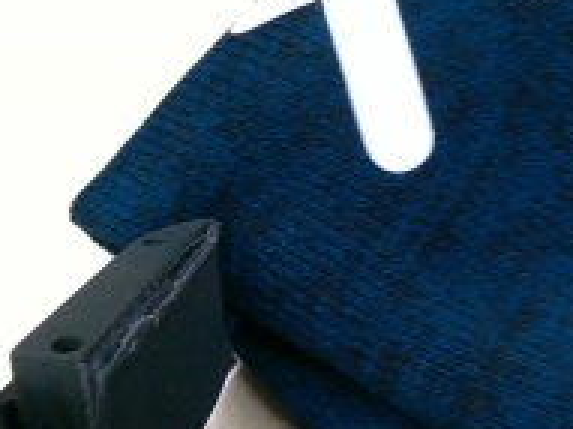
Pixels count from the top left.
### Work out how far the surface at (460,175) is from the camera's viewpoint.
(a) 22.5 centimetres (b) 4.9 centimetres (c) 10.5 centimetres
c

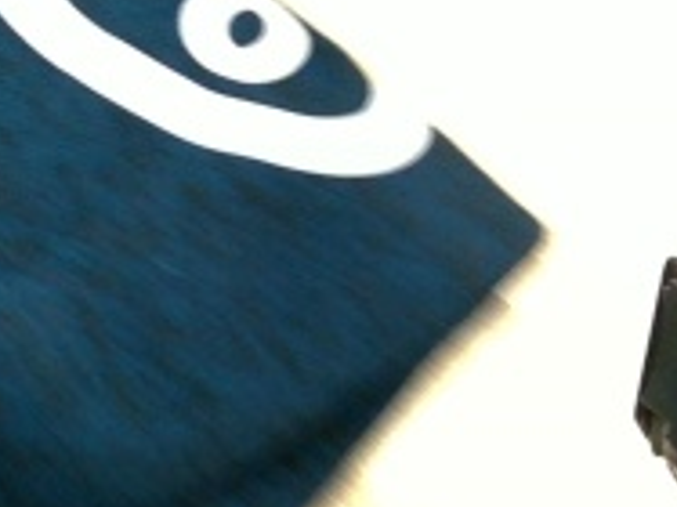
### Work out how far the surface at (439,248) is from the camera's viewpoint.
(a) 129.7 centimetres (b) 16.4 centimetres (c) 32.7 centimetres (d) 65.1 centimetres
b

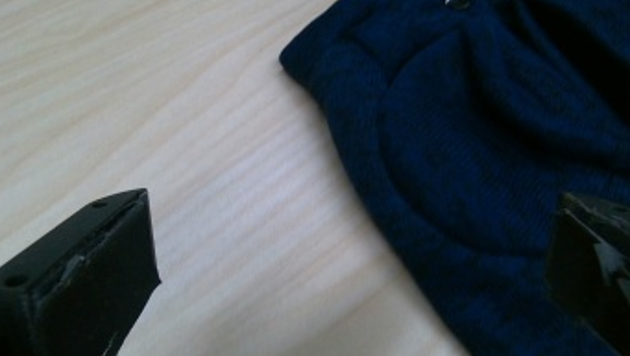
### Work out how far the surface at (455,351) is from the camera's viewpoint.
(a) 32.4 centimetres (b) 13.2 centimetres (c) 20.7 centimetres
b

